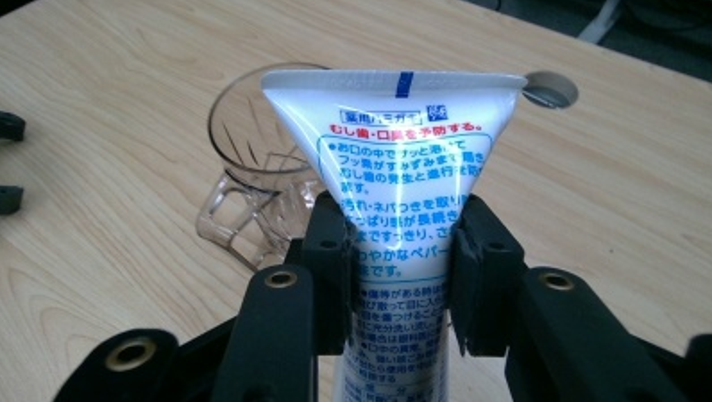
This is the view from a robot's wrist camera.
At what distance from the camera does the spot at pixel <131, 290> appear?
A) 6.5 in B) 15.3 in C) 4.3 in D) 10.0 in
D
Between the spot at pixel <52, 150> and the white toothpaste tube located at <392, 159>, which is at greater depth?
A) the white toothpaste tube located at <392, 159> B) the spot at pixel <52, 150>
B
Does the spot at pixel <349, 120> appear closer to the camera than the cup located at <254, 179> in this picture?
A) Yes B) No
A
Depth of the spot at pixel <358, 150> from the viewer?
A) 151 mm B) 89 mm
B
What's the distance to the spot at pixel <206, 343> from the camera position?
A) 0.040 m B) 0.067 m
B
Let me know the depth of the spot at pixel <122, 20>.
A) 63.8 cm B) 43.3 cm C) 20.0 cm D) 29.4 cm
B
